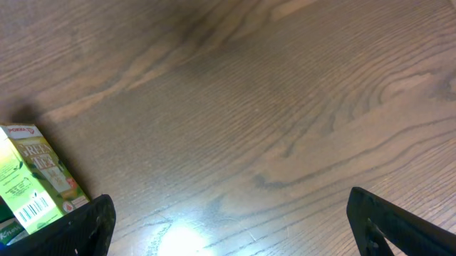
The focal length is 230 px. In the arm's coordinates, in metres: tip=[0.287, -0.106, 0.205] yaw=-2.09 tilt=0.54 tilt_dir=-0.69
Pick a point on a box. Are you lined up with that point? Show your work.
Box: at (41, 193)
Going straight down, the gripper lands at: (210, 169)
Gap right in the picture: about -0.175 m
Gap up in the picture: about -0.020 m
Picture right, in the arm's axes = (cos(yaw), sin(yaw)) = (cos(-2.09), sin(-2.09)) = (-0.496, -0.868)
Picture up, in the arm's axes = (-sin(yaw), cos(yaw)) = (0.868, -0.496)
Move = gap right * picture right + gap up * picture up = -0.175 * (-0.496, -0.868) + (-0.020) * (0.868, -0.496) = (0.069, 0.162) m
New position = tip + move = (0.287, -0.106) + (0.069, 0.162) = (0.356, 0.056) m
Distance to move = sqrt(0.069^2 + 0.162^2) = 0.176 m
Lined up (within 0.02 m)? 0.176 >= 0.02, so no
